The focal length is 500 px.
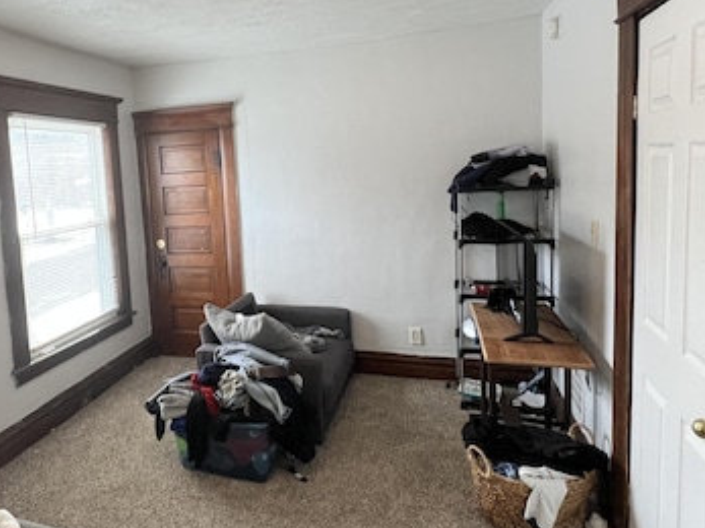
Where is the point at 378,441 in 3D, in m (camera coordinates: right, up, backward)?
(0.09, -0.96, -2.99)

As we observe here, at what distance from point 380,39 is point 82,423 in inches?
128

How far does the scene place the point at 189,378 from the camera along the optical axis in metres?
2.75

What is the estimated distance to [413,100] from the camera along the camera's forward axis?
11.6 ft

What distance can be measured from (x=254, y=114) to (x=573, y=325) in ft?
7.94

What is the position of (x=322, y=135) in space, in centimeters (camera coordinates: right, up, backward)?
(-26, 96, -364)

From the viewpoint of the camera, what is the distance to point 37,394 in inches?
109

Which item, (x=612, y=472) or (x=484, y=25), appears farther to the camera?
(x=484, y=25)

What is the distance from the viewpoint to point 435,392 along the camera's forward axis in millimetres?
3651

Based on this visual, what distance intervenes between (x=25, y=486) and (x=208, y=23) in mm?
2697

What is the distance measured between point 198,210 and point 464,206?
1.99 m

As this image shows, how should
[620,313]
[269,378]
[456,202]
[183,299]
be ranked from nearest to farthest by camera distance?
[620,313], [269,378], [456,202], [183,299]

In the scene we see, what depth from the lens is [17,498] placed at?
2.26 meters

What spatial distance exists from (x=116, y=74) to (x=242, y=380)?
2589 millimetres

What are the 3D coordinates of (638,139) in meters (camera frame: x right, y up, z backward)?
(0.93, 0.45, -1.96)

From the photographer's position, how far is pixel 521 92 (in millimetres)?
3459

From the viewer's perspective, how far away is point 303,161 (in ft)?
12.1

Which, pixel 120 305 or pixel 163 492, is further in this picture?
pixel 120 305

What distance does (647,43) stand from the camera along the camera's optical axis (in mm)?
1840

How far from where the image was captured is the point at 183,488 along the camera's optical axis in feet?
8.11

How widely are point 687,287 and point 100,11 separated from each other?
2655 millimetres

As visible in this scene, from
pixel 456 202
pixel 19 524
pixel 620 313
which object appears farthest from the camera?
pixel 456 202
